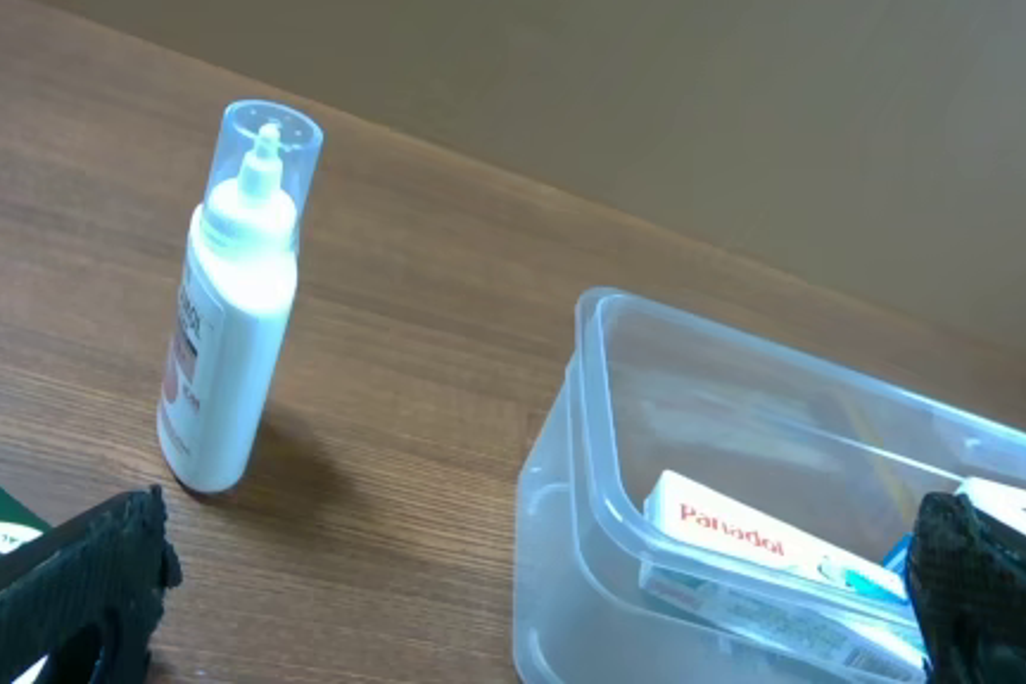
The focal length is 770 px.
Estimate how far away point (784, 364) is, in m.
0.33
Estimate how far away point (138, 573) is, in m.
0.09
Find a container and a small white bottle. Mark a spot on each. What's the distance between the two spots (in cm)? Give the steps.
Container: at (697, 400), depth ~ 34.4 cm
Small white bottle: at (238, 283), depth ~ 23.5 cm
Gap in the image plane ~ 17.1 cm
Depth gap = 34.4 - 23.5 = 10.9 cm
Distance = sqrt(gap in the image plane**2 + depth gap**2) = sqrt(17.1**2 + 10.9**2) = 20.3 cm
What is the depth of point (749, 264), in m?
0.67
